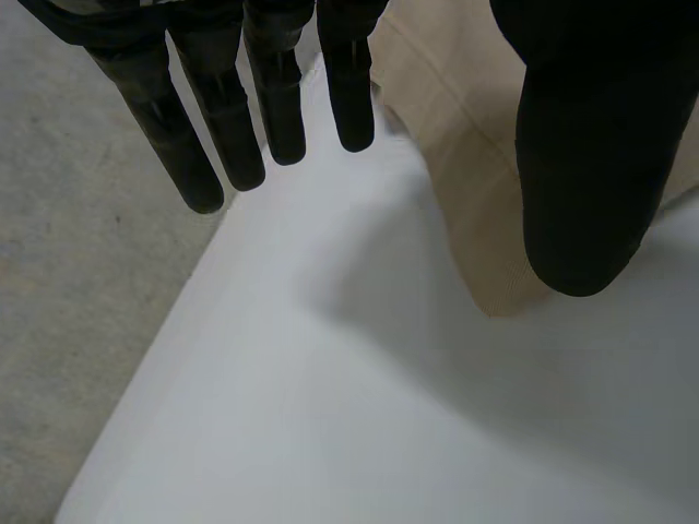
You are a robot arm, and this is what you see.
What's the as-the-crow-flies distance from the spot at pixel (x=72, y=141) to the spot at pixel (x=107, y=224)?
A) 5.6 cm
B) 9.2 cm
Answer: B)
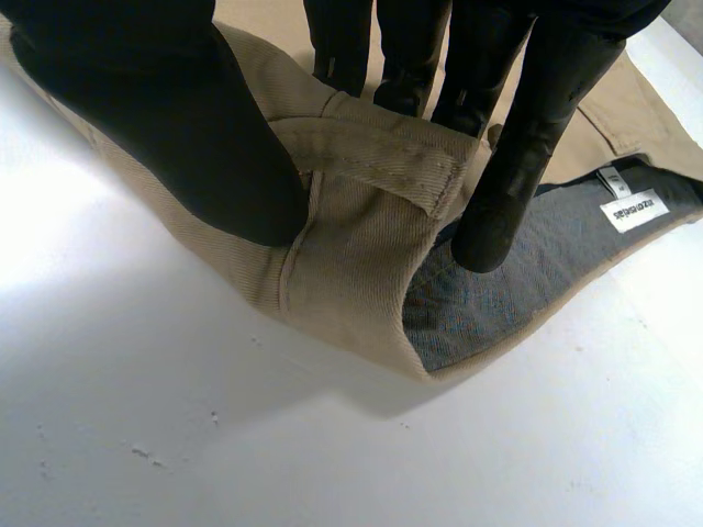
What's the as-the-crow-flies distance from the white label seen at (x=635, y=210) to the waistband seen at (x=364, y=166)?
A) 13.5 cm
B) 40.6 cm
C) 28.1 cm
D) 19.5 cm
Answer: D)
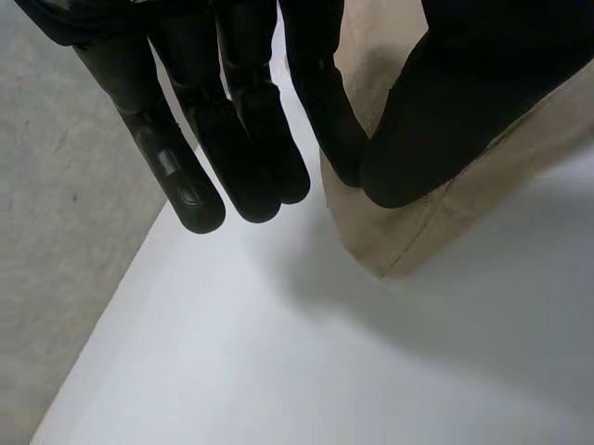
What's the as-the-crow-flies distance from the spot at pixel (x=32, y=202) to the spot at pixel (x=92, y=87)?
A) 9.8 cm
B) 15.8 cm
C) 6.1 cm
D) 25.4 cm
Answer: B)
